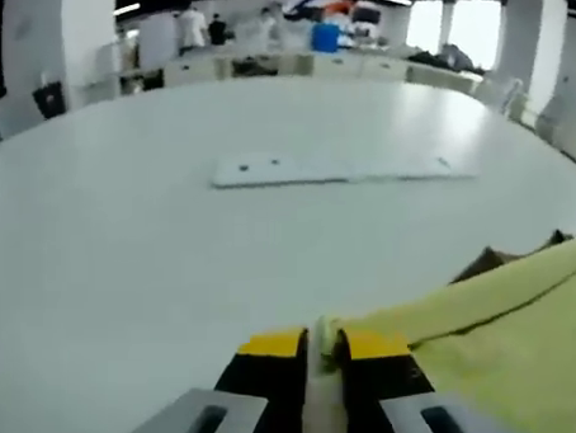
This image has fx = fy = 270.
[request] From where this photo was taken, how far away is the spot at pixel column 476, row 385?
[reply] 0.086 meters, roughly.
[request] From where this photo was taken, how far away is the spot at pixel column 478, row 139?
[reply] 0.369 meters, roughly.
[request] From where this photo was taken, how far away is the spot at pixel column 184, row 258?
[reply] 0.169 meters, roughly.
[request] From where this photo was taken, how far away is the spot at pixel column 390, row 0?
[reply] 4.831 meters, roughly.
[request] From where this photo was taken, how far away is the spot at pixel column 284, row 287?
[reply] 0.151 meters, roughly.
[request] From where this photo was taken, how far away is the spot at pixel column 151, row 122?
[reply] 0.417 meters, roughly.
